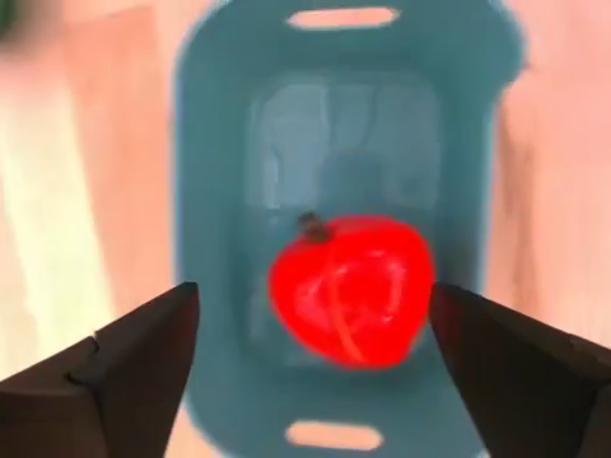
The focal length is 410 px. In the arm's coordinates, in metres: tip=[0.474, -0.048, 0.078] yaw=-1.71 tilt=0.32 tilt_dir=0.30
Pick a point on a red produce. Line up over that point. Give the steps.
Red produce: at (353, 289)
Where the gripper would land: (323, 286)
Error right in the picture: about 0.009 m
Error up in the picture: about -0.001 m
Picture right, in the arm's axes = (cos(yaw), sin(yaw)) = (cos(-1.71), sin(-1.71)) = (-0.139, -0.990)
Picture up, in the arm's axes = (-sin(yaw), cos(yaw)) = (0.990, -0.139)
Move = error right * picture right + error up * picture up = 0.009 * (-0.139, -0.990) + (-0.001) * (0.990, -0.139) = (-0.002, -0.009) m
Target = tip + move = (0.474, -0.048) + (-0.002, -0.009) = (0.472, -0.057) m
Length of the move = sqrt((-0.002)^2 + (-0.009)^2) = 0.009 m
Already lined up (within 0.02 m)? 0.009 < 0.02, so yes
